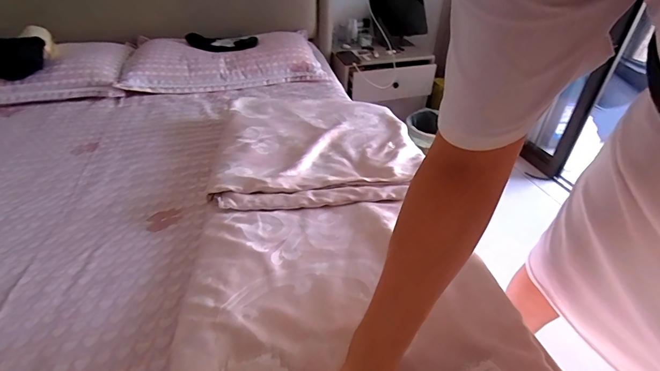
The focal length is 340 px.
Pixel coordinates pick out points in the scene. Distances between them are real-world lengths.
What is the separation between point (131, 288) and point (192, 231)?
0.454 ft

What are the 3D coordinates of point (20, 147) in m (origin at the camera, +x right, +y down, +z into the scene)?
(-0.691, -0.086, 0.768)

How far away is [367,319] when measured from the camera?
1.071 feet

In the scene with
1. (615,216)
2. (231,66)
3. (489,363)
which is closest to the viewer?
(489,363)

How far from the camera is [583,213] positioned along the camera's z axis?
49.1 cm

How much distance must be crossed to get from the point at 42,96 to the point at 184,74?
0.348m

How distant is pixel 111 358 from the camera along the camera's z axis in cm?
44.6

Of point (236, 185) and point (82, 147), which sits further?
point (82, 147)

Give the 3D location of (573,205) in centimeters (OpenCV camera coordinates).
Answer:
(36.4, 3.0, 51.4)

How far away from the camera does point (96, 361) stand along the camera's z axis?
443 millimetres

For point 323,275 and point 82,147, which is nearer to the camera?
point 323,275

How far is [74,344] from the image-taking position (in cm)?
45.6

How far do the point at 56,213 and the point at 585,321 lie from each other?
919mm

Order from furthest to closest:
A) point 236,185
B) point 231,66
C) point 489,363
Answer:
point 231,66 → point 236,185 → point 489,363

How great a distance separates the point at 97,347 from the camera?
45.6cm

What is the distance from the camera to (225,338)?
1.382 ft

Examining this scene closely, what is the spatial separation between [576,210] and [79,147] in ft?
3.266

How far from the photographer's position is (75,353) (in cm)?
44.8

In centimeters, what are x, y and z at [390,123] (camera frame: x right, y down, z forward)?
(15.9, -16.5, 90.8)

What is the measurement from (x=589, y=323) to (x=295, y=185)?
1.687ft

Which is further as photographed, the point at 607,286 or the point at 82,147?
the point at 82,147

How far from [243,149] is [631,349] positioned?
0.722 meters

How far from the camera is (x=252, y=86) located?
108.8 cm
